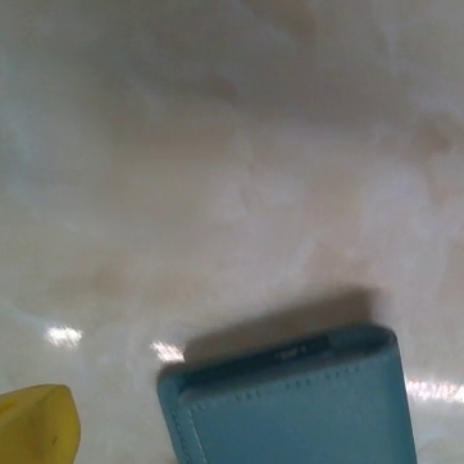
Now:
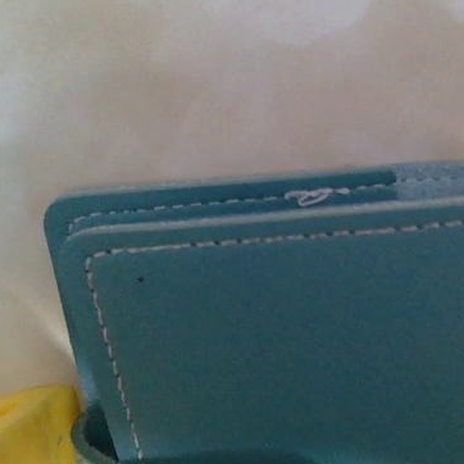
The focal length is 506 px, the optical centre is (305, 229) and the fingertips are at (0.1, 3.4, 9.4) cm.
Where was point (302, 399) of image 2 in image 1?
[298, 463]
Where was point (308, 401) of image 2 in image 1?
out of view
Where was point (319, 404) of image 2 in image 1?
out of view
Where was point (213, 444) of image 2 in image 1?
out of view
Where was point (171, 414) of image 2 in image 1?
out of view
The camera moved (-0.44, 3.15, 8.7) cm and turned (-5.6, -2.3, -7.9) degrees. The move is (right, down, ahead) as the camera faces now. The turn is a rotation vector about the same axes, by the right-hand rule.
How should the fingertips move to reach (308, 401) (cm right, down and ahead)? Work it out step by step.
Match in image 1: out of view, so can't triangulate
Depth ~ 7.7 cm
Right of the camera = (x - centre x) * depth / focal length = (308 - 305) * 7.7 / 506 = 0.0 cm
Down from the camera = (y - centre y) * depth / focal length = (401 - 229) * 7.7 / 506 = 2.6 cm
From the fingertips = (right, down, depth) - fingertips = (0.0, 2.6, 7.7) - (0.1, 3.4, 9.4) = (-0.1, -0.8, -1.7) cm
Between the fingers? maybe
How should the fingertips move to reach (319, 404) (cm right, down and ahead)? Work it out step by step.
Match in image 1: out of view, so can't triangulate
Depth ~ 7.6 cm
Right of the camera = (x - centre x) * depth / focal length = (319 - 305) * 7.6 / 506 = 0.2 cm
Down from the camera = (y - centre y) * depth / focal length = (404 - 229) * 7.6 / 506 = 2.6 cm
From the fingertips = (right, down, depth) - fingertips = (0.2, 2.6, 7.6) - (0.1, 3.4, 9.4) = (0.1, -0.8, -1.8) cm
Between the fingers? maybe
